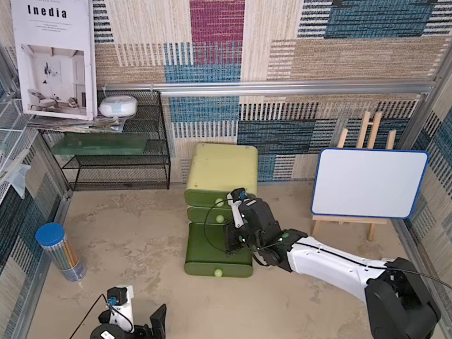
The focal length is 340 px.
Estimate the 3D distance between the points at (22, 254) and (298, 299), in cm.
81.8
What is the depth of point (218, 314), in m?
0.94
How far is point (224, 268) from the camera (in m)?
0.97
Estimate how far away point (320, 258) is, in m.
0.60
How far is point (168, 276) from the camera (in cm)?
100.5
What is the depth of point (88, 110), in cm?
84.6
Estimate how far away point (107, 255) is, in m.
1.06
